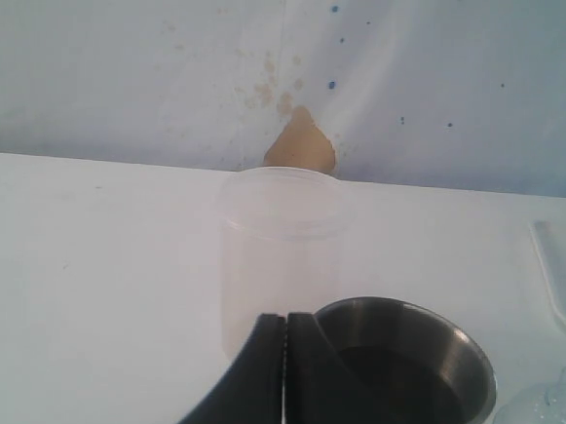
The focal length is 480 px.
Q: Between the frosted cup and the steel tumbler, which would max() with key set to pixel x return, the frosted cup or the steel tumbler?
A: The steel tumbler.
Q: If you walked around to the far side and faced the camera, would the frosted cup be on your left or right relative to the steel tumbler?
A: Right.
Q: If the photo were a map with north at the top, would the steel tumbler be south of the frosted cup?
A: Yes.
